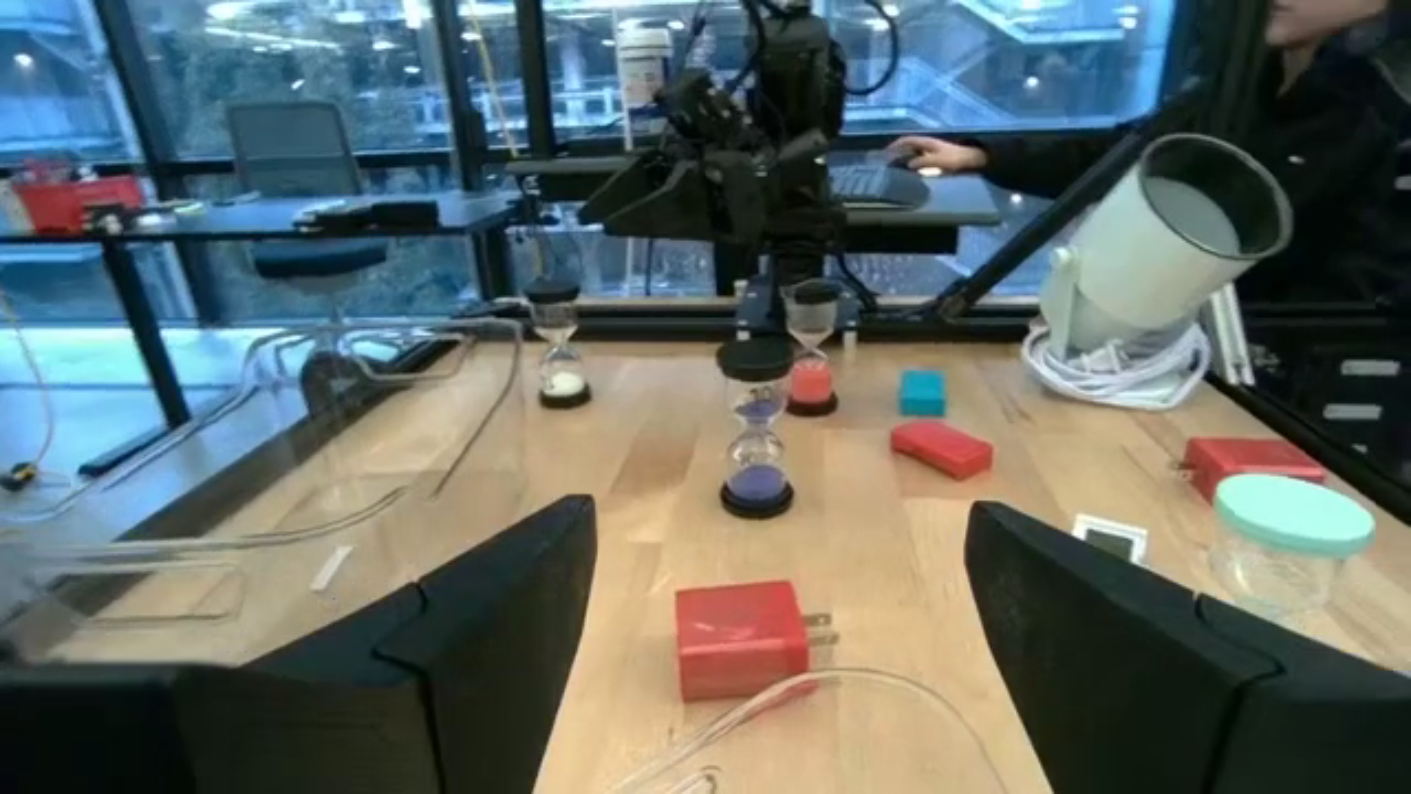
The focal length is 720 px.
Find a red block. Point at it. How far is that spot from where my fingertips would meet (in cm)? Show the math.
Where the fingertips would meet: pixel (778, 529), depth ≈ 11.0 cm
Red block: pixel (739, 640), depth ≈ 30.0 cm
Forward = object depth − fingertip depth = 30.0 − 11.0 = 19.0 cm
Right of the fingertips ≈ 0.1 cm
Down from the fingertips ≈ 8.1 cm
Total distance = √(forward² + right² + down²) = √(19.0² + 0.1² + 8.1²) = 20.7 cm
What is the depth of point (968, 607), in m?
0.353
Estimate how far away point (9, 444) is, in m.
2.577
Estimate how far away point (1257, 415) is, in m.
0.551
